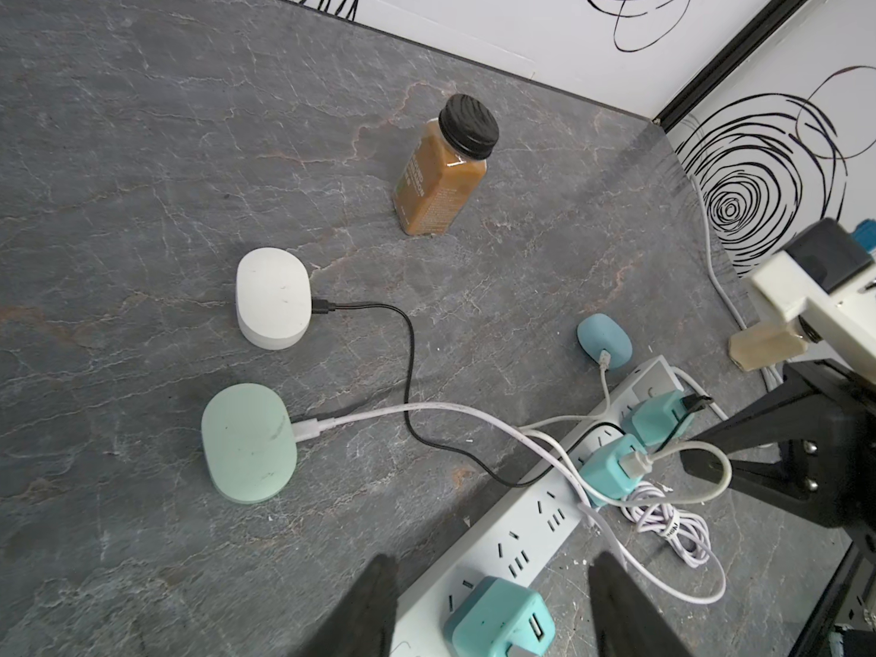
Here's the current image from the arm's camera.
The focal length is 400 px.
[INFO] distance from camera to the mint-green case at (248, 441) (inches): 8
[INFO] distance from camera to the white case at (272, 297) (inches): 9
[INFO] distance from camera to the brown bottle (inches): 11
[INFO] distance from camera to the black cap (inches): 11
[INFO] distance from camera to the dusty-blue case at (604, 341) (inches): 16
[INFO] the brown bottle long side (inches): 4
